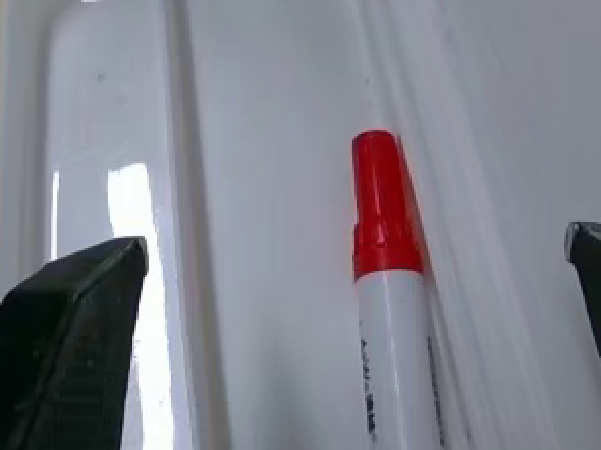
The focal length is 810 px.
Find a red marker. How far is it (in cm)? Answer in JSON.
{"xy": [400, 359], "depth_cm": 15.0}
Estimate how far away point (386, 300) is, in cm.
15.4
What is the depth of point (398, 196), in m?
0.164
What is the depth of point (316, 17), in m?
0.202
